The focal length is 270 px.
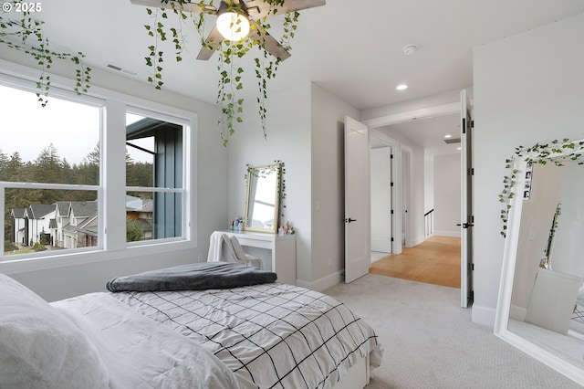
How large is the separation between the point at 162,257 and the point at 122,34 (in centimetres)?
261

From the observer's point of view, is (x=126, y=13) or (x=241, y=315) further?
(x=126, y=13)

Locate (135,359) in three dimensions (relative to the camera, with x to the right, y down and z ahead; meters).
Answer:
(-0.59, 0.62, 1.03)

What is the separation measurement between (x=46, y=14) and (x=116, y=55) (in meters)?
0.65

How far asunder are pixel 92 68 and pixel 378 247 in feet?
19.6

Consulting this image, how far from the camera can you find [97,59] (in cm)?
294

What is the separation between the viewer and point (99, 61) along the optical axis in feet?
9.78

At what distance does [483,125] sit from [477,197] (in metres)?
0.72

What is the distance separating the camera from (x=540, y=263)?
2.27 meters

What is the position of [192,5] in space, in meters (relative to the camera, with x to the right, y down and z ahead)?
(-0.59, -1.11, 1.60)

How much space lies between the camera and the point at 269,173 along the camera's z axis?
3998mm

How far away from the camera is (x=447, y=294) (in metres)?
3.52

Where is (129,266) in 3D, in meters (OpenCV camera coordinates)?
(-2.00, 0.88, 3.36)

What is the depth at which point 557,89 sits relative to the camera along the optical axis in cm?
237

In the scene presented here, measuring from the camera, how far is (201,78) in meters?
3.40

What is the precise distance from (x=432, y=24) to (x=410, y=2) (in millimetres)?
412

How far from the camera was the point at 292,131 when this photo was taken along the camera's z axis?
12.4ft

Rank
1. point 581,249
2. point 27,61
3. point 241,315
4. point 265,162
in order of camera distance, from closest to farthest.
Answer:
point 241,315, point 581,249, point 27,61, point 265,162

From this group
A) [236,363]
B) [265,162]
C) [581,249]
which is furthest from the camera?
[265,162]

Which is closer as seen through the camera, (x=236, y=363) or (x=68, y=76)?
(x=236, y=363)

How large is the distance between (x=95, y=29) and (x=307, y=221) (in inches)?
115

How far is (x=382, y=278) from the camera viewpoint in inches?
168

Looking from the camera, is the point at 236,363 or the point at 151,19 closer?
the point at 236,363
